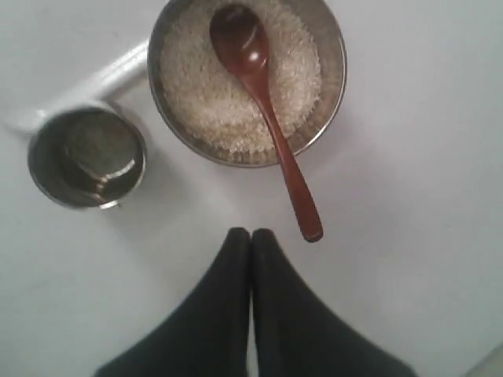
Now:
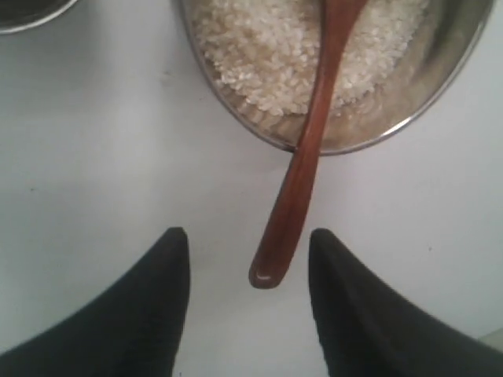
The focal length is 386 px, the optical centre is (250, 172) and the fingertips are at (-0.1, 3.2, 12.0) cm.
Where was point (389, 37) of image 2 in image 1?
[302, 69]
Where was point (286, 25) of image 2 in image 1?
[241, 108]
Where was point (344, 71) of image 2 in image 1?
[290, 103]
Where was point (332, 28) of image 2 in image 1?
[257, 96]
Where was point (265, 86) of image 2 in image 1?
[253, 140]
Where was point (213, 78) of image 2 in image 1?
[226, 155]
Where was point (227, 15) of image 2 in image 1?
[211, 126]
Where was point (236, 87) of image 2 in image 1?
[240, 150]
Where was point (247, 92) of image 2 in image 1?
[247, 148]
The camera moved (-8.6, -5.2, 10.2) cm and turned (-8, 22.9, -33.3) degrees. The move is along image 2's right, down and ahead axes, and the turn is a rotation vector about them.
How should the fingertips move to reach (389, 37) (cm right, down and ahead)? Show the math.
Same point in image 1: (302, 69)
Lens distortion: small
With the camera's turn undone = (302, 69) rotated by (8, -22.9, 33.3) degrees = (220, 15)
Shift in x = 220 − 389 = -169 px
Pixels from centre = 220 − 250 = -30 px
Depth = (focal length × move right − pixels from centre × move ahead) / shift = (386 × (-8.6) − (-30) × 10.2) / (-169) = (-3319.6 − (-306)) / (-169) = -3013.6 / (-169) = 17.8 cm
Right of the camera ≈ 6.3 cm
Down from the camera ≈ -6.1 cm
From the fingertips = (right, down, depth) − fingertips = (6.3, -6.1, 17.8) − (-0.1, 3.2, 12.0) = (6.4, -9.3, 5.8) cm
Between the fingers? no
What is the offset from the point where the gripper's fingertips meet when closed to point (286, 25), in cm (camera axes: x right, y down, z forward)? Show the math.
Same point in image 1: (241, 108)
Lens distortion: small
With the camera's turn undone = (241, 108) rotated by (8, -22.9, 33.3) degrees = (142, 6)
Shift in x = 142 − 286 = -144 px
Pixels from centre = 142 − 250 = -108 px
Depth = (focal length × move right − pixels from centre × move ahead) / shift = (386 × (-8.6) − (-108) × 10.2) / (-144) = (-3319.6 − (-1101.6)) / (-144) = -2218 / (-144) = 15.4 cm
Right of the camera = (x − centre x) × depth / focal length = (286 − 250) × 15.4 / 386 = 1.4 cm
Down from the camera = (y − centre y) × depth / focal length = (25 − 172) × 15.4 / 386 = -5.9 cm
From the fingertips = (right, down, depth) − fingertips = (1.4, -5.9, 15.4) − (-0.1, 3.2, 12.0) = (1.5, -9.1, 3.4) cm
Between the fingers? no
